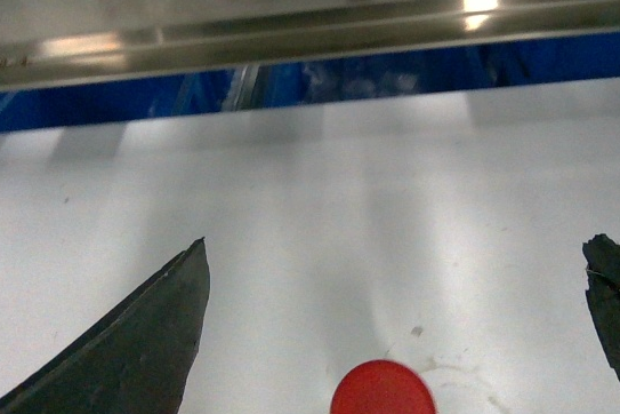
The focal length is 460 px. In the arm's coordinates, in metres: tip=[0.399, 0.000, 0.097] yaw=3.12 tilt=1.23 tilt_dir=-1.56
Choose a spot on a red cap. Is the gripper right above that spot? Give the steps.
Red cap: at (384, 397)
Going straight down, the gripper lands at: (407, 377)
Error right in the picture ≈ -0.010 m
Error up in the picture ≈ -0.006 m
Picture right, in the arm's axes = (cos(yaw), sin(yaw)) = (cos(3.12), sin(3.12)) = (-1.000, 0.022)
Picture up, in the arm's axes = (-sin(yaw), cos(yaw)) = (-0.022, -1.000)
Move = error right * picture right + error up * picture up = -0.010 * (-1.000, 0.022) + (-0.006) * (-0.022, -1.000) = (0.010, 0.006) m
New position = tip + move = (0.399, 0.000) + (0.010, 0.006) = (0.409, 0.006) m
Distance to move = sqrt(0.010^2 + 0.006^2) = 0.012 m
Lined up (within 0.02 m)? 0.012 < 0.02, so yes
